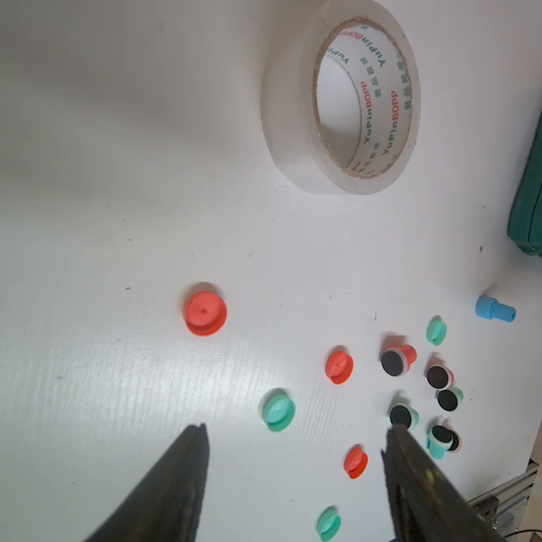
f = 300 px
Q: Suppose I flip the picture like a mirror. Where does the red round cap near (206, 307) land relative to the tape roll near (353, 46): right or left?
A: right
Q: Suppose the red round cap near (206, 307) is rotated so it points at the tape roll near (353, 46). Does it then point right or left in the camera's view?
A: right
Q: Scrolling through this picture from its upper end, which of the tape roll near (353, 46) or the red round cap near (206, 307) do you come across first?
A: the tape roll
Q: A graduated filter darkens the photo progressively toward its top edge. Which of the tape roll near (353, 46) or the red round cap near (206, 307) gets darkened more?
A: the tape roll
